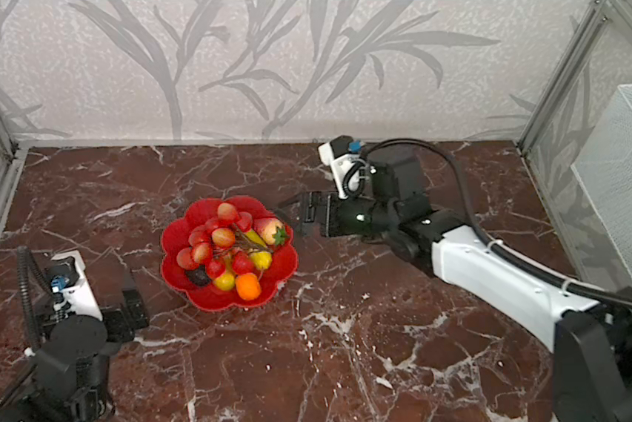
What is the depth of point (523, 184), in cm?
117.3
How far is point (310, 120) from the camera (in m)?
1.22
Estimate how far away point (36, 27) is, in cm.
104.7
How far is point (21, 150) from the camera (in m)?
1.25
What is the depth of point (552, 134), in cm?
120.1
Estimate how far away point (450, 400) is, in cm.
87.7
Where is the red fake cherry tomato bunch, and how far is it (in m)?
(215, 247), 0.955 m
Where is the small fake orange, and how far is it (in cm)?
(247, 285), 95.7 cm
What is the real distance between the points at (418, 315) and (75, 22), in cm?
83.8
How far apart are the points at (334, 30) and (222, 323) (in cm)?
59.9
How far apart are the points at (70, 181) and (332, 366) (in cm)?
65.7
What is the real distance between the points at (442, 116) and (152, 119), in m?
0.66
